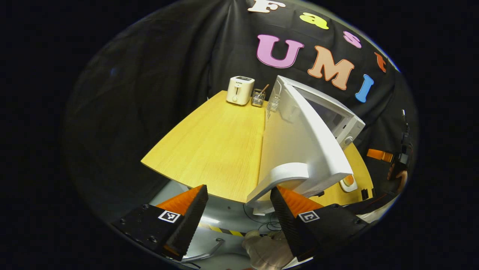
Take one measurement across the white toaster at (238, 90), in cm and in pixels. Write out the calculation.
Physical size ≈ 13.1 cm
Edge pixels: (227, 88), (251, 93)
Size in the image = sqrt((251 - 227)^2 + (93 - 88)^2) = 25 px
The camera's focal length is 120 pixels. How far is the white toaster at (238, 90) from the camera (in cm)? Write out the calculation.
Depth = focal length * physical size / size in the image = 120 * 13.1 / 25 = 62.9 cm
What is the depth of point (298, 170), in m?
0.108
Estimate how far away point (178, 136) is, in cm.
36.4
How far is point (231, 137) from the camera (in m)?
0.426
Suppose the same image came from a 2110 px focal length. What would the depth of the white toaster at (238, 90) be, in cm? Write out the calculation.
Depth = focal length * physical size / size in the image = 2110 * 13.1 / 25 = 1105.6 cm
